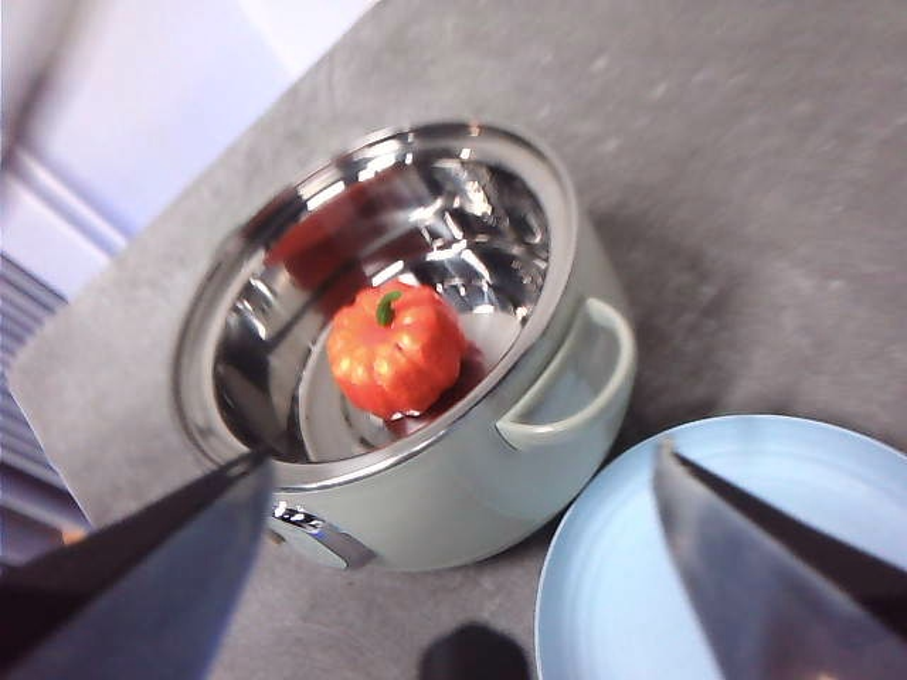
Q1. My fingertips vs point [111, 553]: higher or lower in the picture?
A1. higher

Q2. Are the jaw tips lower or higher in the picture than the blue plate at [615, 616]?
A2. higher

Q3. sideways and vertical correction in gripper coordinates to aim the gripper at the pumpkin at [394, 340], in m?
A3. left by 0.037 meters, down by 0.052 meters

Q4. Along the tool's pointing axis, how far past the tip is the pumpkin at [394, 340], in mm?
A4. 201 millimeters

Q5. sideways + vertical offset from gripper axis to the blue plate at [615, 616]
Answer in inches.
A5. right by 2.9 inches, down by 6.7 inches

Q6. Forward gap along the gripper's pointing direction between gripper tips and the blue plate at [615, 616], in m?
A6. 0.130 meters

